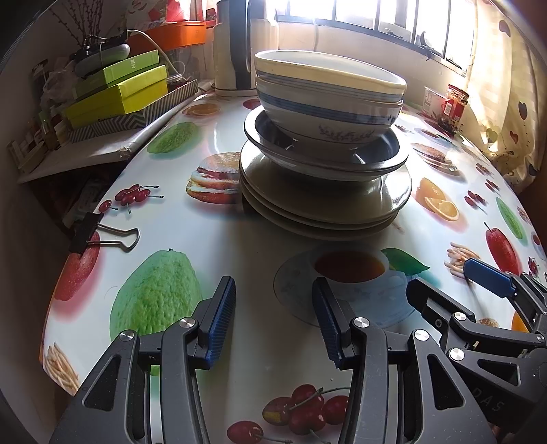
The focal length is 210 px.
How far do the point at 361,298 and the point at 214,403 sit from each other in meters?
0.11

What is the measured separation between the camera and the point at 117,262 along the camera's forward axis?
13.5cm

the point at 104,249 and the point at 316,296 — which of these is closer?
the point at 316,296

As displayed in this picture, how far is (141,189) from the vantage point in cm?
18.8

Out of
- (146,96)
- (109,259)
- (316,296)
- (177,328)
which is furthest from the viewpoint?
(146,96)

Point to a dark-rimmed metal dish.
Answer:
[328, 164]

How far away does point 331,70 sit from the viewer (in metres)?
0.08

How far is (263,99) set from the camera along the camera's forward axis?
0.384 ft

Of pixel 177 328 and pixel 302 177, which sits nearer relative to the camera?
pixel 177 328

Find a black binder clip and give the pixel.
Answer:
(85,233)

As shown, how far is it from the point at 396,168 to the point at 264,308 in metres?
0.12

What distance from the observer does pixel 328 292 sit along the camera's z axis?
0.10m

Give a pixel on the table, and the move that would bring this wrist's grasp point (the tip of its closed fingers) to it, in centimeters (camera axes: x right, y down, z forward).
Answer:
(212,259), offset (-4.1, -1.4, 1.0)

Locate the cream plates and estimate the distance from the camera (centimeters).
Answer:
(328, 208), 12.8 centimeters

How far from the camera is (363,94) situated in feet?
0.28

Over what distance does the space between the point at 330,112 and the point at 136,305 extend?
17.0 cm

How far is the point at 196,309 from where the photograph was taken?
8.9 cm

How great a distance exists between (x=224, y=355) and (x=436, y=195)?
10.23 inches

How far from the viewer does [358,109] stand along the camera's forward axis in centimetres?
9.2

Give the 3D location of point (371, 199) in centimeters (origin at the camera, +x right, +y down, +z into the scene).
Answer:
(6.9, -2.1, 13.3)

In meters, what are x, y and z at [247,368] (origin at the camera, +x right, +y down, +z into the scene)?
(-0.013, 0.077, 0.097)
